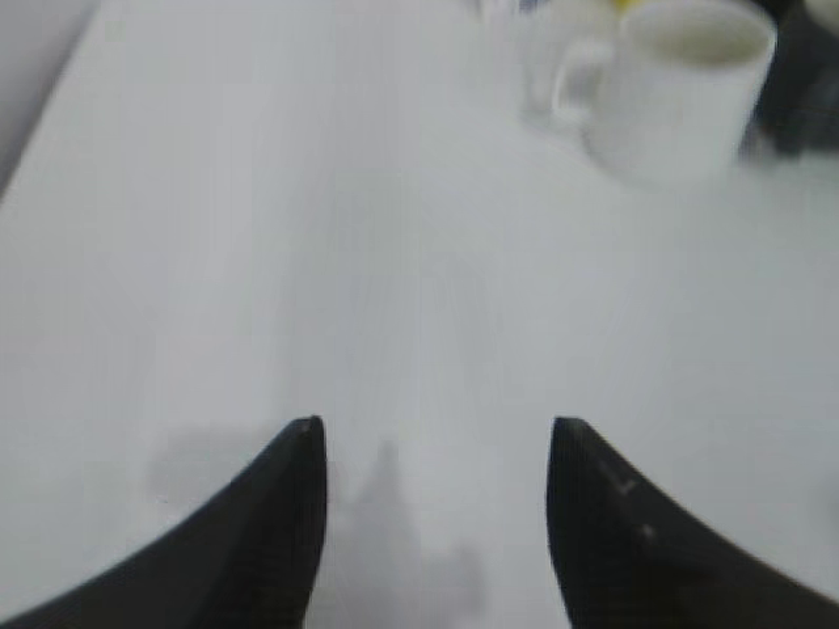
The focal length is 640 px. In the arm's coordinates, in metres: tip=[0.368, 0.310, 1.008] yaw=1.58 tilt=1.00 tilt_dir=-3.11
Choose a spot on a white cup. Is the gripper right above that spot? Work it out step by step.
White cup: pixel (682, 81)
Spot straight below the gripper: (436, 625)
Error right in the image: about 0.127 m
Error up in the image: about 0.243 m
Image right, in the arm's axes = (cos(yaw), sin(yaw)) = (cos(1.58), sin(1.58)) = (-0.009, 1.000)
Image up, in the arm's axes = (-sin(yaw), cos(yaw)) = (-1.000, -0.009)
Move = error right * image right + error up * image up = 0.127 * (-0.009, 1.000) + 0.243 * (-1.000, -0.009) = (-0.244, 0.125) m
New position = tip + move = (0.368, 0.310) + (-0.244, 0.125) = (0.124, 0.435) m
Distance to move = sqrt((-0.244)^2 + 0.125^2) = 0.274 m
Lined up (within 0.02 m)? 0.274 >= 0.02, so no
